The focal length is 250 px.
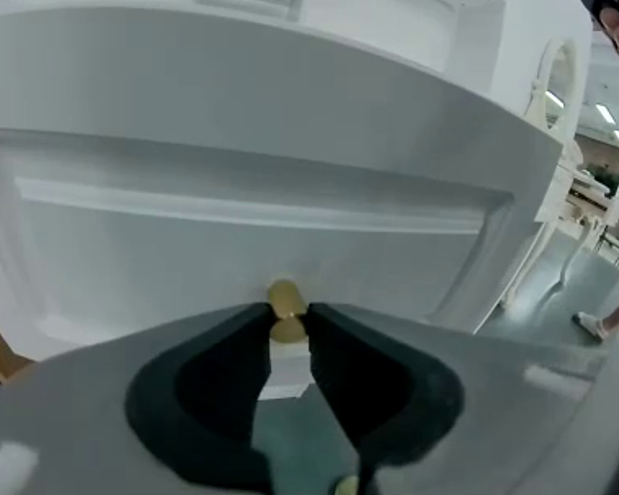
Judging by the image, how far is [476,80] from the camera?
26.01 inches

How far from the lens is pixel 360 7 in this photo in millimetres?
558

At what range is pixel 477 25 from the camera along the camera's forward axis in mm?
576

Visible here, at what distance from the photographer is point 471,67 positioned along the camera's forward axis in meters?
0.662

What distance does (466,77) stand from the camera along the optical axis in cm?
69.3

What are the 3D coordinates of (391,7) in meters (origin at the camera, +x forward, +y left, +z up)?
(0.577, -0.313, 0.798)

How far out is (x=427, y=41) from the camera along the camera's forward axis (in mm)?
679

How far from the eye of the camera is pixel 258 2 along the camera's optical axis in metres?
0.477

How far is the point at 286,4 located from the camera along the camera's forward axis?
0.478 m

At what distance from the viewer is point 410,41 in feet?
2.191

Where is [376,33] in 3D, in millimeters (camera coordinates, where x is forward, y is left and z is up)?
(624, -251, 705)
